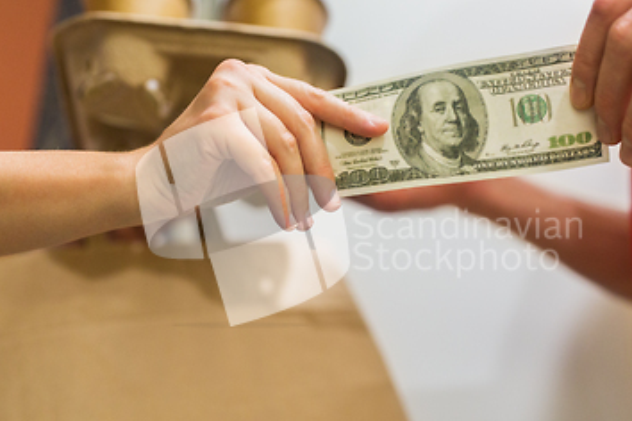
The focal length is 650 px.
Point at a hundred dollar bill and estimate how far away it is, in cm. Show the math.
Location: (468, 125)
Edges: (329, 147), (593, 111)
Size in the image = √((593 - 329)² + (147 - 111)²) = 266 px
True size ≈ 14.7 cm
Distance from the camera = focal length · true size / size in the image = 650 · 14.7 / 266 = 35.9 cm
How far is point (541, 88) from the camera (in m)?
0.343
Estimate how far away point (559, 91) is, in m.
0.339
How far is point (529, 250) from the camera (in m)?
0.557
